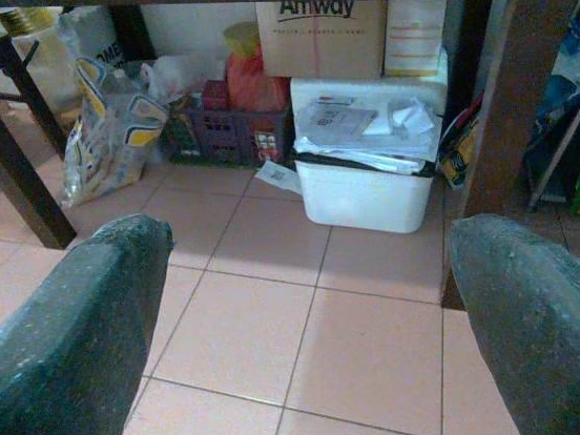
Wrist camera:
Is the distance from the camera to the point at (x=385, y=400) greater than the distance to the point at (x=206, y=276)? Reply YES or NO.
NO
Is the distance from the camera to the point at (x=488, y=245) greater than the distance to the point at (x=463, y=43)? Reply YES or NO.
NO
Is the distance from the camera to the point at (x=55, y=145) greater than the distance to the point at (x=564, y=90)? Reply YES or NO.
YES
